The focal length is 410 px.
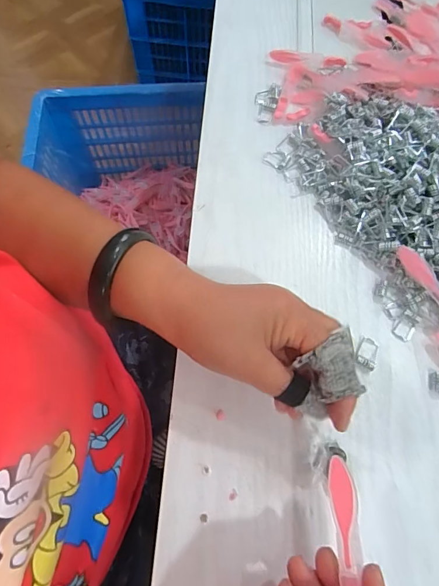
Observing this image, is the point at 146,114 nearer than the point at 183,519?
No

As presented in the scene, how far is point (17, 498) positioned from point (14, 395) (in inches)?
2.08

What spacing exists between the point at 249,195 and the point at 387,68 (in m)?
0.18

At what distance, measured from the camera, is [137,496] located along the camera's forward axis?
0.40 meters

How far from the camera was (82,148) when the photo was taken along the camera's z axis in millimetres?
916

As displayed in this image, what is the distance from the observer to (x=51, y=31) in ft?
4.17

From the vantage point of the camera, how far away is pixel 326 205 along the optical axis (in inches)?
13.62

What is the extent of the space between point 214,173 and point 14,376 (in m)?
0.23

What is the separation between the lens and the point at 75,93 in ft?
2.55

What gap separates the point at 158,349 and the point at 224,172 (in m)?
0.21

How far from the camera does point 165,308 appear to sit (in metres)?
0.25

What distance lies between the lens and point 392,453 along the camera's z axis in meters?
0.29

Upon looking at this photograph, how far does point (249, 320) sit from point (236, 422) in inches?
3.65

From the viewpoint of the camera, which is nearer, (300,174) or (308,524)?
(308,524)

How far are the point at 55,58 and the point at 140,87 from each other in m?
0.74

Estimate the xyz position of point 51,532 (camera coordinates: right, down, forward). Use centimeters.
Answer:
(-10.9, 15.3, 27.6)

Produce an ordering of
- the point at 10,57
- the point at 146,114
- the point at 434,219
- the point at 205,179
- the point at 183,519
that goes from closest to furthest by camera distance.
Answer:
1. the point at 183,519
2. the point at 434,219
3. the point at 205,179
4. the point at 146,114
5. the point at 10,57

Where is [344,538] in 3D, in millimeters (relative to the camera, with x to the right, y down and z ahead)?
(65, 128, 232)

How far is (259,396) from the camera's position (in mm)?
303

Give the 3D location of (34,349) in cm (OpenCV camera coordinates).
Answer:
(-11.0, 3.3, 24.3)

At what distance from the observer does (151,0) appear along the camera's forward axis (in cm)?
89.2

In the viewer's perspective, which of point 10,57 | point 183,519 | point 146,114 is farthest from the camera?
point 10,57
